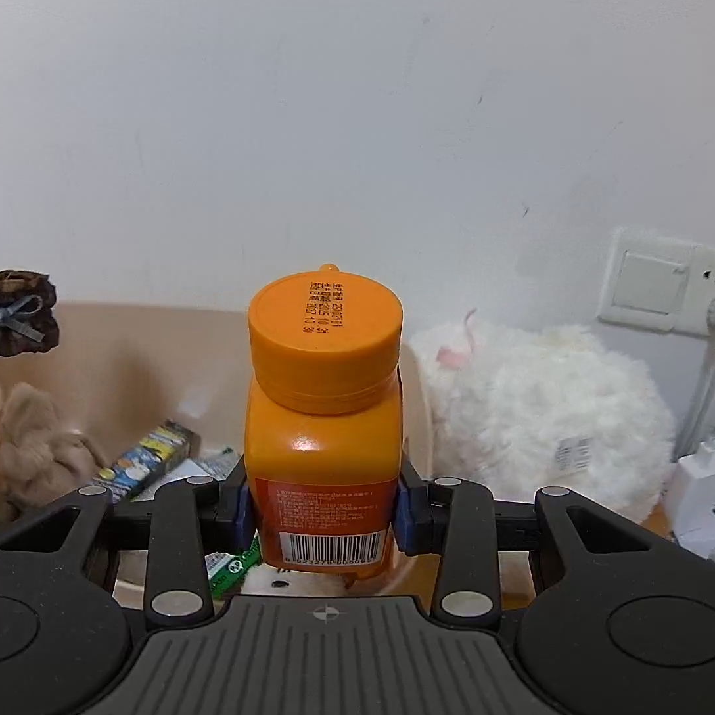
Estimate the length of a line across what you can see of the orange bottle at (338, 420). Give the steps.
Physical span ~ 3.3 cm
Endpoints: (246, 418), (401, 423)
Apparent span = sqrt((401 - 246)**2 + (423 - 418)**2) = 155 px
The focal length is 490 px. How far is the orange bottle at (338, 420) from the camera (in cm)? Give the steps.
Depth = focal length * physical span / apparent span = 490 * 3.3 / 155 = 10.4 cm
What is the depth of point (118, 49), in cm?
34.8
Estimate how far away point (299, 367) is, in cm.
9.4
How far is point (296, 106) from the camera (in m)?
0.36
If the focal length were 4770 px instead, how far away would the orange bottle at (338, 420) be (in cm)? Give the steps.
Depth = focal length * physical span / apparent span = 4770 * 3.3 / 155 = 101.6 cm
